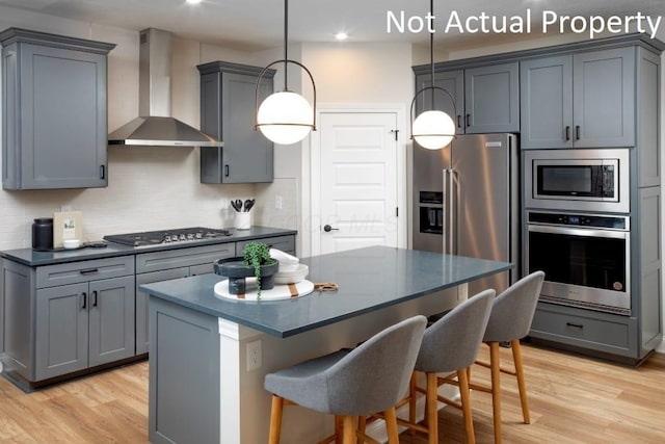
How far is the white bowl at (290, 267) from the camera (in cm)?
288.8
